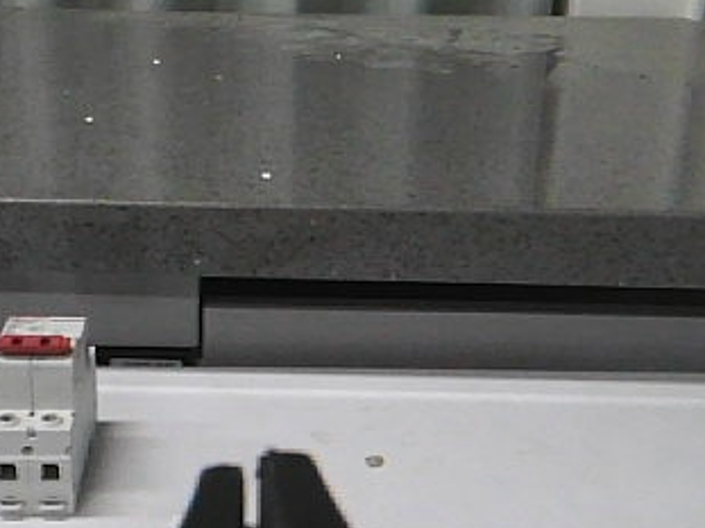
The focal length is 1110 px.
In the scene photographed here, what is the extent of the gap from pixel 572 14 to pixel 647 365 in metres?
0.611

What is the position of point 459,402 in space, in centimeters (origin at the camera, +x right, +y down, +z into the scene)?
(5.2, 6.8, 55.9)

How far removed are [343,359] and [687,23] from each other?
25.73 inches

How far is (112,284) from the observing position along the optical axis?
1.844 feet

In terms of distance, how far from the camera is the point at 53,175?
0.578 meters

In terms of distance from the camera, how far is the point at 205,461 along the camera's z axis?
494 mm

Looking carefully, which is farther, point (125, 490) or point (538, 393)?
point (538, 393)

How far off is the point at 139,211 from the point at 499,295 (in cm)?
19.1

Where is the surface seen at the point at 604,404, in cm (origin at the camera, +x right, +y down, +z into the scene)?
(12.3, 6.9, 56.8)

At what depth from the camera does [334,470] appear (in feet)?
1.627

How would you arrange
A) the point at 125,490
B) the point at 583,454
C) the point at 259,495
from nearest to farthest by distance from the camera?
the point at 259,495 → the point at 125,490 → the point at 583,454

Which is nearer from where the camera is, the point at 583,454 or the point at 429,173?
the point at 583,454

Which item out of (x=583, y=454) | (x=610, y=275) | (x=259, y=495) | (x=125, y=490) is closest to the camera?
(x=259, y=495)

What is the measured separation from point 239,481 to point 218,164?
1.652 feet

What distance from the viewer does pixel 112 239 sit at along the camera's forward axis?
0.550 meters

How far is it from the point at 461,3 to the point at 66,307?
2.272 ft

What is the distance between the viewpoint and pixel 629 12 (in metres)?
1.130

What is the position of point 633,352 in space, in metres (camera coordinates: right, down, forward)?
(0.144, 0.045, 0.597)

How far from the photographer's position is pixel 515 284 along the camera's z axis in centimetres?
58.9

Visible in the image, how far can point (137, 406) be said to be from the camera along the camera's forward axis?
0.534m

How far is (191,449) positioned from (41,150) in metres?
0.213

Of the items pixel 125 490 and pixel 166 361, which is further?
pixel 166 361

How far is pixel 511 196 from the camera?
57.8cm
